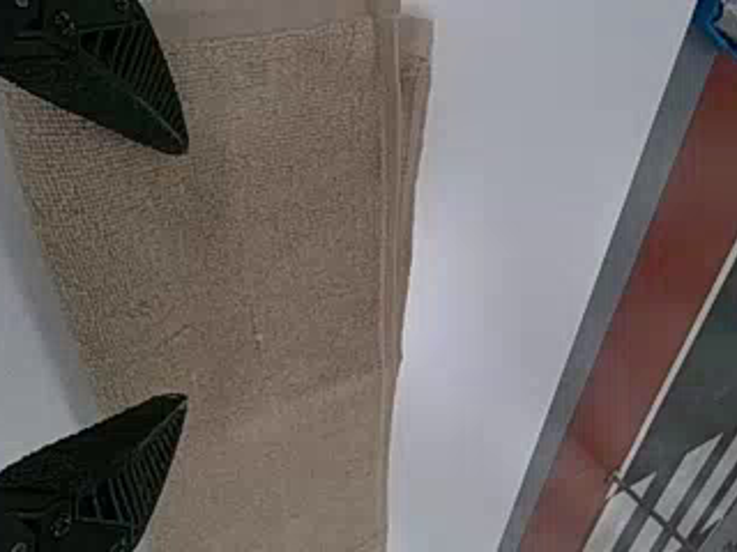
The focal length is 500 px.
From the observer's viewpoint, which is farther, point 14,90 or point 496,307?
point 496,307

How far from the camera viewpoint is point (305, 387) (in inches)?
11.98

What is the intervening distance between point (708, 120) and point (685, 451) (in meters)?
2.96

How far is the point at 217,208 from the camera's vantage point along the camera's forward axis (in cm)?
22.7

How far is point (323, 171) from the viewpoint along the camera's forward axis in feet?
0.80

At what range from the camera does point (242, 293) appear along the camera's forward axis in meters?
0.25

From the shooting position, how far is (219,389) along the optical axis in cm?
27.5

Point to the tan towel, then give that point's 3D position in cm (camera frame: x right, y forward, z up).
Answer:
[275, 231], at (-4.6, 24.6, 2.2)

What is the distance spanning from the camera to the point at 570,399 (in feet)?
7.69

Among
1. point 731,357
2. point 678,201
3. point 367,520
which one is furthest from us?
point 731,357

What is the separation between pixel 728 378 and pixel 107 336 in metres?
4.25

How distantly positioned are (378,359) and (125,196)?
18.1 centimetres

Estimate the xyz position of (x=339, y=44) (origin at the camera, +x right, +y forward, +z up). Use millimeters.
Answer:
(-12, 217, 101)

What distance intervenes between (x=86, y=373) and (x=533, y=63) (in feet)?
0.91

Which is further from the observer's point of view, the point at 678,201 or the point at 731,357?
the point at 731,357

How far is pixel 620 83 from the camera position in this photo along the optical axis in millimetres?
310

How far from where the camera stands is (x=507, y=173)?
301 millimetres

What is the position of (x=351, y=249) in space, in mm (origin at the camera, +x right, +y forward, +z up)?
(-9, 273, 14)
